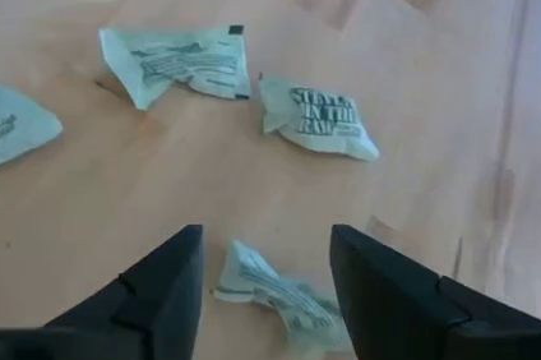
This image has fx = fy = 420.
Question: Point to any small crinkled wrapped packets, then give the depth in m.
Answer: x=315, y=116, 0.161 m

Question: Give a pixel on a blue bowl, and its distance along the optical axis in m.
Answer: Blue bowl not found

